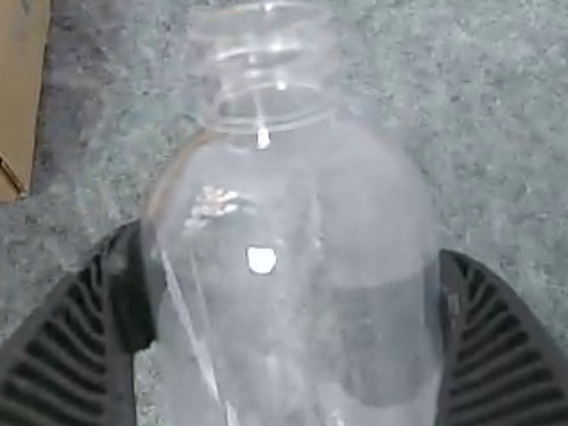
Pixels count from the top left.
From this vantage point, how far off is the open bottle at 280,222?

The open bottle at 280,222 sits about 135 mm away.

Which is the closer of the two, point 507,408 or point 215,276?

Point 507,408, by the look of it.

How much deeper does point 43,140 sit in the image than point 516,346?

My estimate is 140 mm.

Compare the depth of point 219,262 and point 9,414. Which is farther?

point 219,262

